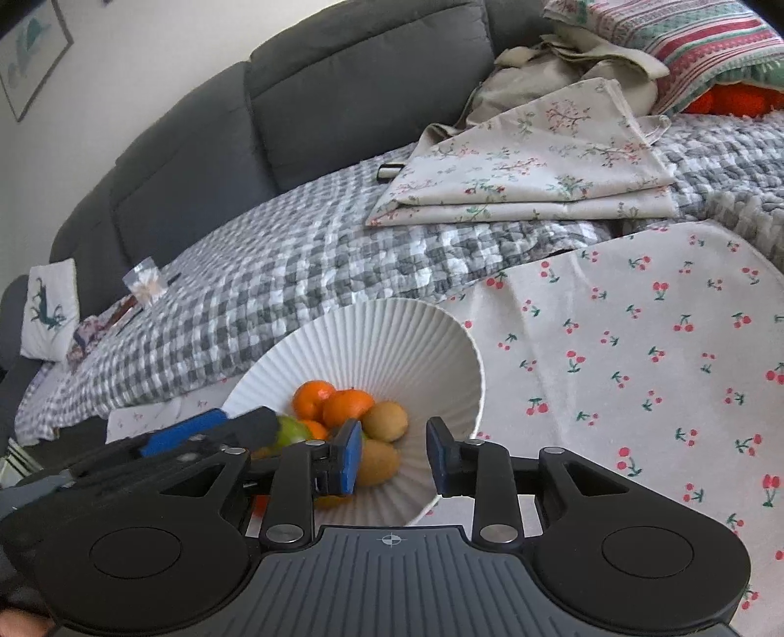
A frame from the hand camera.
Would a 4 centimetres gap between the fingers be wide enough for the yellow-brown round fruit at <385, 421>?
yep
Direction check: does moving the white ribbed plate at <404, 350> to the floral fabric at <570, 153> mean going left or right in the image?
right
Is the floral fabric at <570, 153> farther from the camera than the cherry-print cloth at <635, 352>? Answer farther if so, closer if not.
farther
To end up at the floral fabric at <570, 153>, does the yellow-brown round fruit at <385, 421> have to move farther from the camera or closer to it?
farther
